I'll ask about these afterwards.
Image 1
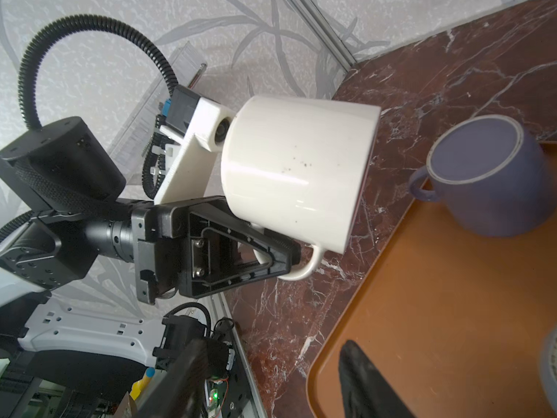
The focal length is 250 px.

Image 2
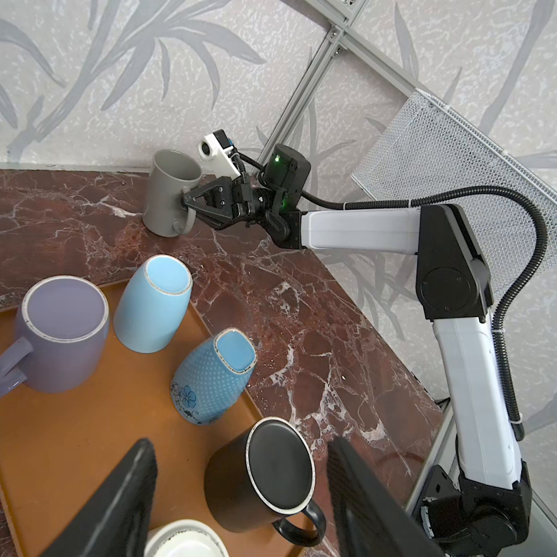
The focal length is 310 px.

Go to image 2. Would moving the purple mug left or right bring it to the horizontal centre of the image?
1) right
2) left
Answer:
1
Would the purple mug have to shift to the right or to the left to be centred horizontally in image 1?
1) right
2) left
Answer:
2
